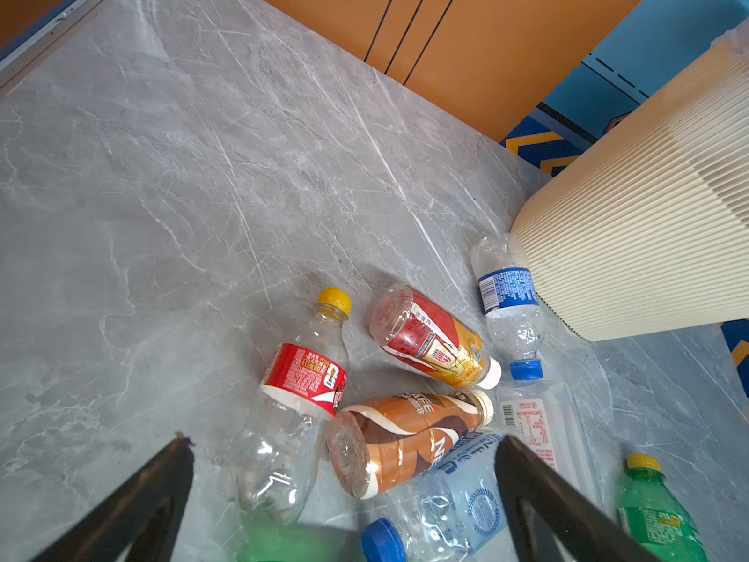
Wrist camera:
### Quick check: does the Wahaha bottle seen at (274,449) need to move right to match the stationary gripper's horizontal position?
yes

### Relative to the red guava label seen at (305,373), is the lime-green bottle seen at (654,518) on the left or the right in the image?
right

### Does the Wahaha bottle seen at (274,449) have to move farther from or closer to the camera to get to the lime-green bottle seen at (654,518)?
farther

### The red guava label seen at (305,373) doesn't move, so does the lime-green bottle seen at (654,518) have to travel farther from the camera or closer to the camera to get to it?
closer

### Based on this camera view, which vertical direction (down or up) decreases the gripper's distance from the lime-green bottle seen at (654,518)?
down

